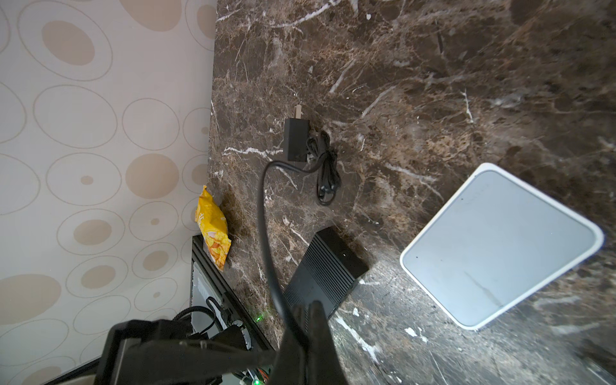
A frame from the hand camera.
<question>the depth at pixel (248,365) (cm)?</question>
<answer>12.9</answer>
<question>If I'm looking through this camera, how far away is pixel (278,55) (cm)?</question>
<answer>31.3</answer>
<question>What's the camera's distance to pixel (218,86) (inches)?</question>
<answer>17.6</answer>
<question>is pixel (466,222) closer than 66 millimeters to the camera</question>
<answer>no</answer>
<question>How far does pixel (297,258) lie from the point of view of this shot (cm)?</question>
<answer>32.4</answer>
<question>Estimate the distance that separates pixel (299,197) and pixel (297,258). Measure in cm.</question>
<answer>8.8</answer>
